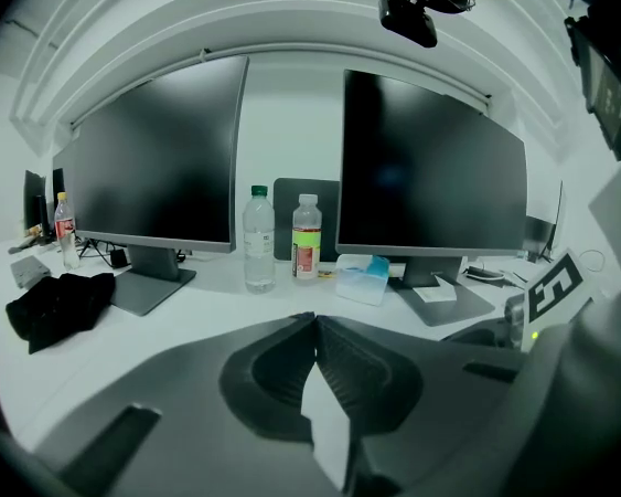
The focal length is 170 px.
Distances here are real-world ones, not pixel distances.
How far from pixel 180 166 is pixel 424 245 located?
1.375 ft

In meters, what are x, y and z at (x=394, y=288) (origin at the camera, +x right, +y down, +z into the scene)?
(0.197, 0.097, 0.364)

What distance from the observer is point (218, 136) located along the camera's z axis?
19.1 centimetres

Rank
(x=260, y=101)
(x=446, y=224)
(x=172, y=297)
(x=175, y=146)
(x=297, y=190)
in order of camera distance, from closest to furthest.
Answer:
(x=175, y=146), (x=446, y=224), (x=172, y=297), (x=297, y=190), (x=260, y=101)

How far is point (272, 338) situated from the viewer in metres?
0.076

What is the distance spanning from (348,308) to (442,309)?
0.631ft

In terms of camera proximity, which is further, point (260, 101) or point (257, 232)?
point (260, 101)

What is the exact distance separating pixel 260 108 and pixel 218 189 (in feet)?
1.739

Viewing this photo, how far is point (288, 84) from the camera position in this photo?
0.469 meters

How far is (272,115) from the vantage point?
0.504 metres

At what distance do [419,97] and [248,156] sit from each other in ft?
1.825

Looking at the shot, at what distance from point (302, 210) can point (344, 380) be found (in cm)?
30.7

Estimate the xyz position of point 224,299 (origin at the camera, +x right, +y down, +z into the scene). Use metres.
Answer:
(-0.170, 0.103, 0.305)

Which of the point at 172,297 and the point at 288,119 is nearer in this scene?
the point at 172,297

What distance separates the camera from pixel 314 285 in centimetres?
38.4

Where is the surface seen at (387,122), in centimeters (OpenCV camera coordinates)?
(12.4, -20.2, 21.0)

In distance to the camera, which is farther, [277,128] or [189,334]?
[277,128]

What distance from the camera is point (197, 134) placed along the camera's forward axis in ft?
0.618

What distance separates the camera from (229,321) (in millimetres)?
249

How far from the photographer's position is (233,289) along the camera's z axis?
0.343 metres

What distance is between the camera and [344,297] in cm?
33.7

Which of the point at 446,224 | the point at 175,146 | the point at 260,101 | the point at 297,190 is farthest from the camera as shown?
the point at 260,101

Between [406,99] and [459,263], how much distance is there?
0.393m
